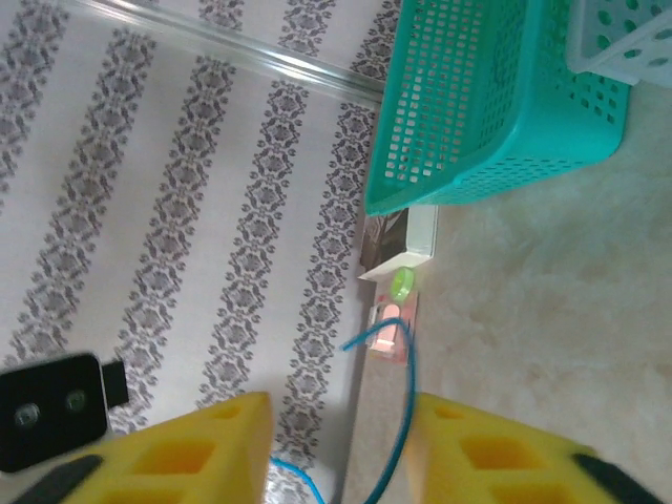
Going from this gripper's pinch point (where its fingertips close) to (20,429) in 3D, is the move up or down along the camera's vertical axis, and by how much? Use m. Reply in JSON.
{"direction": "down", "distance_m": 0.032}

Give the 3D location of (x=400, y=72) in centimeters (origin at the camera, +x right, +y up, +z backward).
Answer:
(7.3, 20.8, -46.6)

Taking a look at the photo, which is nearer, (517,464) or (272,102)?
(517,464)

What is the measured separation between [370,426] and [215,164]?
1.580ft

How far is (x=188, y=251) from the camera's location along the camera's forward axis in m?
0.664

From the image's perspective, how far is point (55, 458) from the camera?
6.57 inches

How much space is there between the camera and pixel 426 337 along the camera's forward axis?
474 mm

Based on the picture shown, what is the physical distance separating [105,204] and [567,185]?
2.061ft

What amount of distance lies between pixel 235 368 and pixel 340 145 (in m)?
0.432

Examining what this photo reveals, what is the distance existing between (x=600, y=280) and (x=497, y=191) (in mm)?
136

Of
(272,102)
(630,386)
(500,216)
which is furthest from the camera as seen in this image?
(272,102)

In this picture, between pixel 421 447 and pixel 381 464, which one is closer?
pixel 421 447

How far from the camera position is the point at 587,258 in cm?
28.1

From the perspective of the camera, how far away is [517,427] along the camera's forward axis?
72 millimetres

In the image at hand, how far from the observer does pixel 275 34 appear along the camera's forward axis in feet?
2.274

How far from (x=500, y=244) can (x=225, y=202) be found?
1.530 ft

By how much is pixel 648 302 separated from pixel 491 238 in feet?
0.553

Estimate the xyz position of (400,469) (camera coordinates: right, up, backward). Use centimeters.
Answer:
(7.2, -24.0, -46.2)

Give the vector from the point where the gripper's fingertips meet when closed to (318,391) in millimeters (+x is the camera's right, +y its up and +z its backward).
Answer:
(-30, -189, -595)

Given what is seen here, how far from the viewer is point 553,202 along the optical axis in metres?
0.324

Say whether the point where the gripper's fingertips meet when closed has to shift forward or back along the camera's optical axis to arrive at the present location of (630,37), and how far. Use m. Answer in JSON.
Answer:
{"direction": "forward", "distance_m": 0.090}

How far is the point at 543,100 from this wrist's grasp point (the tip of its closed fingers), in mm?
216

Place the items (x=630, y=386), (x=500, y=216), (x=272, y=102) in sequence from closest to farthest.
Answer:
(x=630, y=386)
(x=500, y=216)
(x=272, y=102)

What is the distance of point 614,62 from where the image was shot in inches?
7.92

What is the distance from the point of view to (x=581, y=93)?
0.248 metres

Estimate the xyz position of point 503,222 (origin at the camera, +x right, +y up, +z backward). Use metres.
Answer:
(0.155, 0.032, -0.381)

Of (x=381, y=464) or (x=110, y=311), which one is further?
(x=110, y=311)
